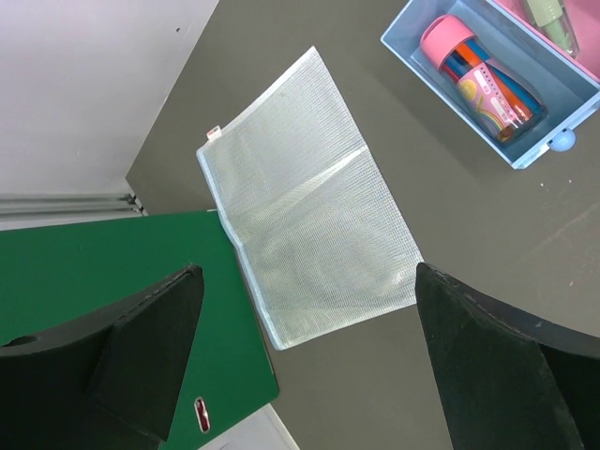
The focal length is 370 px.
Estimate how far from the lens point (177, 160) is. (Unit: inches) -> It's about 23.6 inches away.
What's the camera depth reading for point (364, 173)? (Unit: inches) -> I'd estimate 16.8 inches.
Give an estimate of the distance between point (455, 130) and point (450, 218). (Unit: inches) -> About 3.5 inches.
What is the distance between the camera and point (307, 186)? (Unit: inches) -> I'd say 18.5 inches.
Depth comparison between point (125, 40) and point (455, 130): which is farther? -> Point (125, 40), I'd say.
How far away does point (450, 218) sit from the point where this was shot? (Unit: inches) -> 14.9 inches, roughly.
